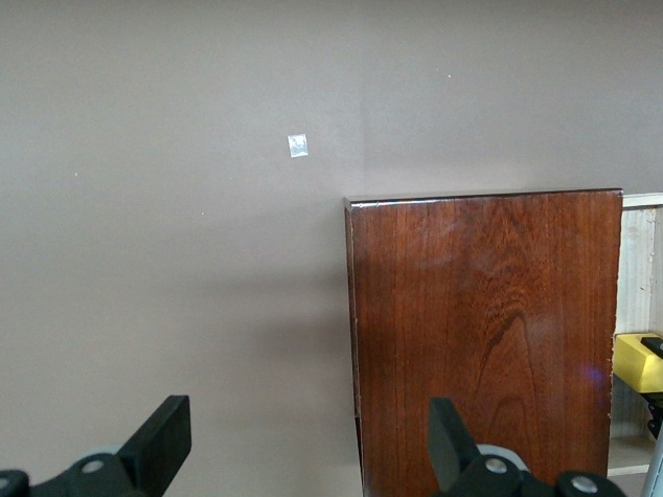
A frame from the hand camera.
Camera-to-block at [641, 360] range?
Answer: 451 millimeters or so.
How much farther into the scene does the point at [575, 452] lie than the point at [144, 444]?
Answer: Close to 294 millimeters.
The point at [62, 264]: more than 900 millimeters from the lens or not? (Y/N)
Answer: N
Give me the range from the camera to the point at [258, 415].
Answer: Approximately 622 millimeters.
Give me the direct distance from the point at [144, 444] to the block at [641, 360].
Answer: Around 531 millimeters, point to point.
